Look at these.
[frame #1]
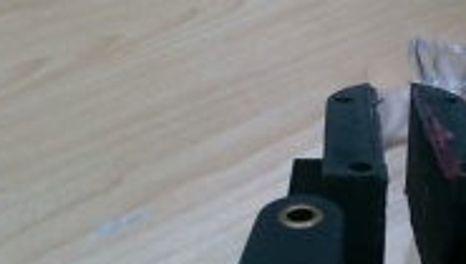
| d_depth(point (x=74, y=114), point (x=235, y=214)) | 0.044m |
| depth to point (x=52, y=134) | 0.257m |
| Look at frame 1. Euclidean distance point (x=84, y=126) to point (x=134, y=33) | 0.072m |
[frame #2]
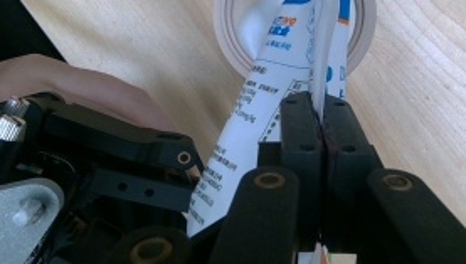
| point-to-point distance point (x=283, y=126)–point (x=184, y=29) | 0.200m |
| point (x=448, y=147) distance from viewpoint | 0.251m |
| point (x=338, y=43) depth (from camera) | 0.117m |
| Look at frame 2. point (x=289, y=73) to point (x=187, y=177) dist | 0.055m |
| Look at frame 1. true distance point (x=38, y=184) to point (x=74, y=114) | 0.041m |
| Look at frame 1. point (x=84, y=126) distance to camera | 0.260m |
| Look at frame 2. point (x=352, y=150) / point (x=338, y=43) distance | 0.052m |
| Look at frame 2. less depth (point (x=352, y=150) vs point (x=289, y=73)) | point (x=352, y=150) |
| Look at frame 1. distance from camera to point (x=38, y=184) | 0.237m |
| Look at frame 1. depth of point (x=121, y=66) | 0.289m |
